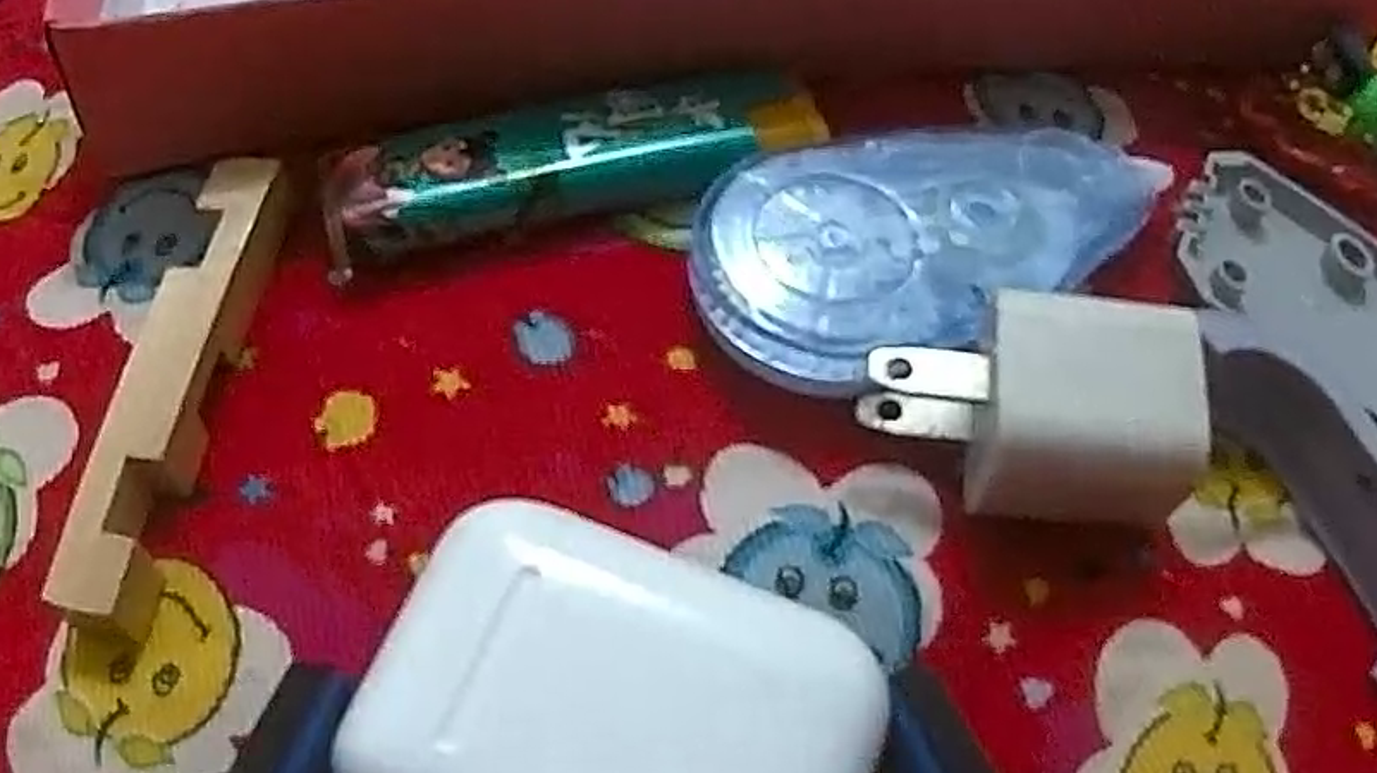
If a robot sorting these two by position mixed up its rule and ordered them left-to-right instead of right-to-left, which comes first, the green wrapper seen at x=624, y=146 or the wooden stick seen at x=146, y=449?
1: the green wrapper
2: the wooden stick
2
To push the white charger seen at x=1082, y=418 toward the wooden stick seen at x=146, y=449, which side of the white charger seen at x=1082, y=418 does my hand go on, right or left, from the camera's view?
1: right
2: left
1
Seen from the camera, does reaching the white charger seen at x=1082, y=418 from its left put the hand between the green wrapper seen at x=624, y=146 and the white charger seen at x=1082, y=418?
1: no
2: yes
2
